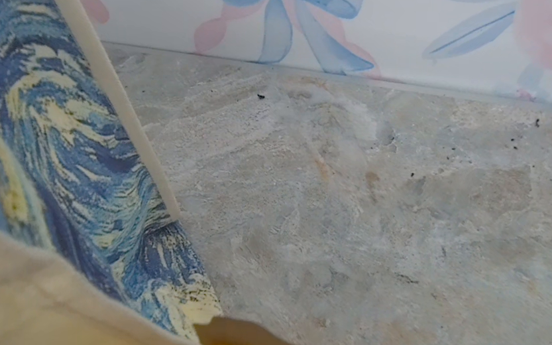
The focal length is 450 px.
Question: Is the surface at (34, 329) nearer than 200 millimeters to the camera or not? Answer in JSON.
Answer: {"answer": true}

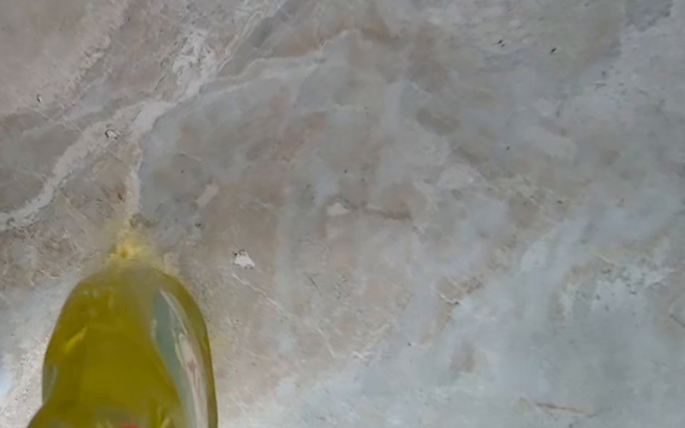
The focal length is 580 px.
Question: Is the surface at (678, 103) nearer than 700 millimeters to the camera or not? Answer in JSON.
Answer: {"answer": true}

